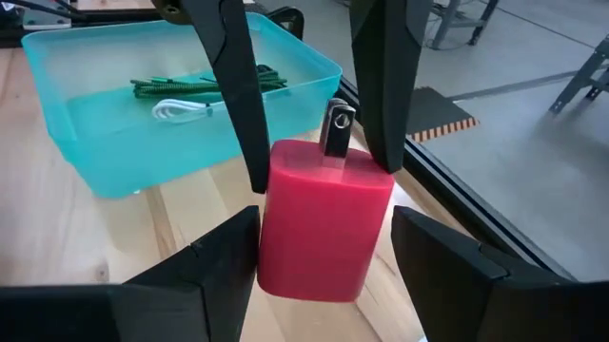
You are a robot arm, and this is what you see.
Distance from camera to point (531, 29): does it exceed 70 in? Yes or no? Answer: yes
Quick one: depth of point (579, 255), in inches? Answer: around 55.9 in
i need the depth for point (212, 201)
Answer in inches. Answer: around 10.3 in
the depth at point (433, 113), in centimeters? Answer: around 212.5 cm
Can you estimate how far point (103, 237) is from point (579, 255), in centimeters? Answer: around 190.0 cm
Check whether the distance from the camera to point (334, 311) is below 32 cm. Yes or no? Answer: yes
